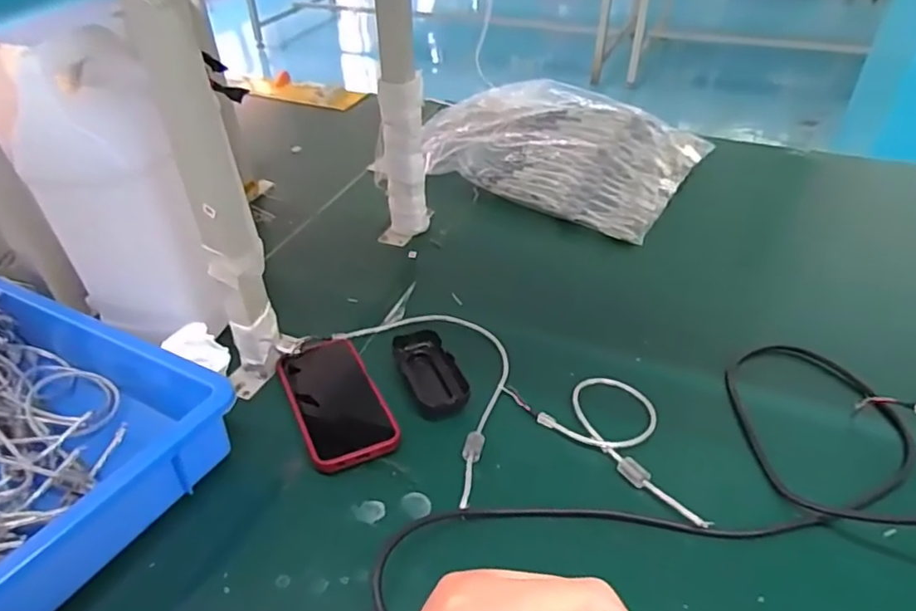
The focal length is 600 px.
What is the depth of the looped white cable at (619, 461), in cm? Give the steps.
Opposite edges: (504, 391), (711, 527)
Real size ≈ 23.2 cm
Apparent size = √((711 - 504)² + (527 - 391)²) = 248 px
Distance = focal length · real size / apparent size = 600 · 23.2 / 248 = 56.1 cm
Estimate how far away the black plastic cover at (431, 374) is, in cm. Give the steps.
Opposite edges: (409, 332), (452, 416)
Real size ≈ 9.5 cm
Apparent size = √((452 - 409)² + (416 - 332)²) = 94 px
Distance = focal length · real size / apparent size = 600 · 9.5 / 94 = 60.6 cm
